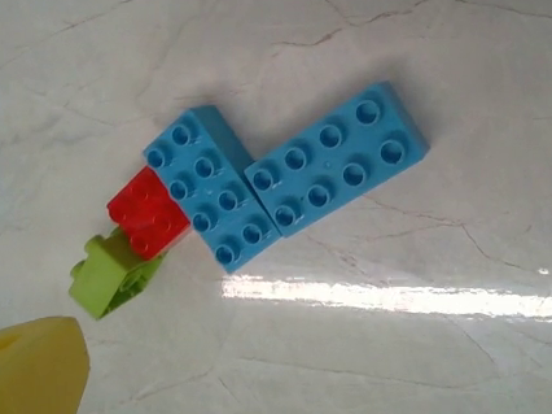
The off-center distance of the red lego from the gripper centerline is 7.4 centimetres to the left.
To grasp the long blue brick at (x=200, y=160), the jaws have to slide left.
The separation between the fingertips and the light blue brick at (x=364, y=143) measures 9.7 centimetres.
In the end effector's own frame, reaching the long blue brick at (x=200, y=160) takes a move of 4.9 centimetres to the left, 2.0 centimetres down and 11.0 centimetres forward.
